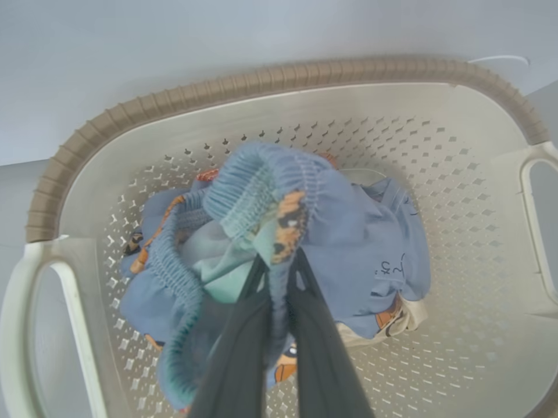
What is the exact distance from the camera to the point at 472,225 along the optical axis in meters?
0.219

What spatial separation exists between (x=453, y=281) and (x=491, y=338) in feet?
0.163

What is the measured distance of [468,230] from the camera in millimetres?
224

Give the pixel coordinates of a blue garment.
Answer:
(267, 180)

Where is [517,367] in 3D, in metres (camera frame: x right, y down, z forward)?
(0.164, 0.110, 0.189)

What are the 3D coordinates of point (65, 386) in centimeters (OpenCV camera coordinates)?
(-19.6, 16.4, 26.6)

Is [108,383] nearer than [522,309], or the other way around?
[108,383]

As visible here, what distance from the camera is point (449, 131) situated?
0.637 ft

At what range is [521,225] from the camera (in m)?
0.185

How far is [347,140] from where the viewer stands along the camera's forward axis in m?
0.211

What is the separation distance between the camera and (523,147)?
0.171 meters

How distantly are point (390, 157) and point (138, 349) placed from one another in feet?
0.749

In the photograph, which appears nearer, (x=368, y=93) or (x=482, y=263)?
(x=368, y=93)

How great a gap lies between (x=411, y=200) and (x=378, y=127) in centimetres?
9.0

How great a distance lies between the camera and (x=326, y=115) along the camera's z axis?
17.7 cm

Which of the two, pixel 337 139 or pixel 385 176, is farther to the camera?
pixel 385 176

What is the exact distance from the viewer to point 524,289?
189 millimetres

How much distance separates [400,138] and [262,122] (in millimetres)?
111
